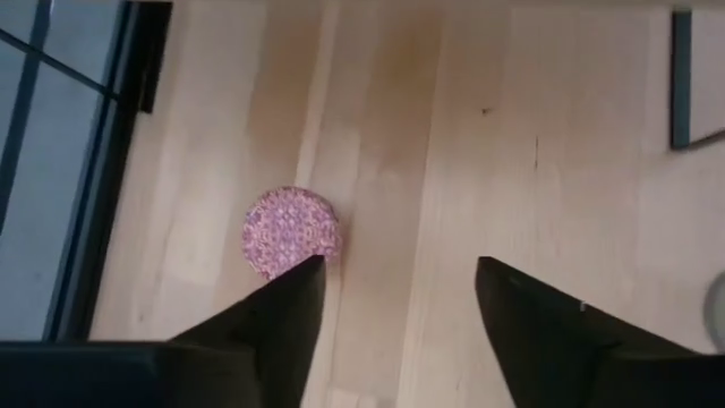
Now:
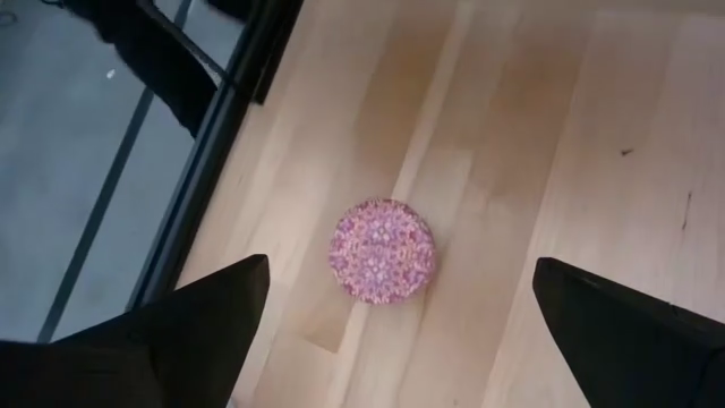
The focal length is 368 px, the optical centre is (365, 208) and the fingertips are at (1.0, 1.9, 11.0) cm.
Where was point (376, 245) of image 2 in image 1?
[284, 230]
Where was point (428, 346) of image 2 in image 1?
[350, 311]
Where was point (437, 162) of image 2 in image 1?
[331, 144]
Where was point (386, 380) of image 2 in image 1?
[320, 349]
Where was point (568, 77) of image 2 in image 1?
[432, 51]
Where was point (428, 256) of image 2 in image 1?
[332, 231]
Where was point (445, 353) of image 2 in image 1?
[366, 313]
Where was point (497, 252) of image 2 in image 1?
[395, 215]
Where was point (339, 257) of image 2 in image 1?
[252, 249]
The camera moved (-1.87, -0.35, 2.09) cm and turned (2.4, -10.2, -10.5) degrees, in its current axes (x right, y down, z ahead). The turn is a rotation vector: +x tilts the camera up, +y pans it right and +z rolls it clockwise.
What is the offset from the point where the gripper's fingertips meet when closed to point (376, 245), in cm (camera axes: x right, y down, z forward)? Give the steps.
Match in image 1: (284, 230)
Lens distortion: small
With the camera's turn undone = (284, 230) rotated by (-2.4, 10.2, 10.5) degrees = (346, 236)
Disparity in x = 346 - 376 = -30 px
Pixels from centre = 346 - 365 = -19 px
Depth = (focal length × move right - pixels from centre × move ahead) / disparity = (368 × (-1.87) - (-19) × 2.09) / (-30) = (-688.16 - (-39.71)) / (-30) = -648.45 / (-30) = 21.6 cm
Right of the camera = (x - centre x) × depth / focal length = (376 - 365) × 21.6 / 368 = 0.6 cm
Down from the camera = (y - centre y) × depth / focal length = (245 - 208) × 21.6 / 368 = 2.2 cm
From the fingertips = (right, down, depth) - fingertips = (0.6, 2.2, 21.6) - (1.0, 1.9, 11.0) = (-0.4, 0.3, 10.6) cm
If I closed now, would that point be between the fingertips? no
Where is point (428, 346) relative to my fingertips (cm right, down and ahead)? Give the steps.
Match in image 1: (350, 311)
Lens distortion: small
With the camera's turn undone = (350, 311) rotated by (-2.4, 10.2, 10.5) degrees = (395, 330)
Disparity in x = 395 - 428 = -33 px
Pixels from centre = 395 - 365 = 30 px
Depth = (focal length × move right - pixels from centre × move ahead) / disparity = (368 × (-1.87) - 30 × 2.09) / (-33) = (-688.16 - 62.7) / (-33) = -750.86 / (-33) = 22.8 cm
Right of the camera = (x - centre x) × depth / focal length = (428 - 365) × 22.8 / 368 = 3.9 cm
Down from the camera = (y - centre y) × depth / focal length = (346 - 208) × 22.8 / 368 = 8.6 cm
From the fingertips = (right, down, depth) - fingertips = (3.9, 8.6, 22.8) - (1.0, 1.9, 11.0) = (2.9, 6.7, 11.8) cm
If I closed now, would that point be between the fingertips? no
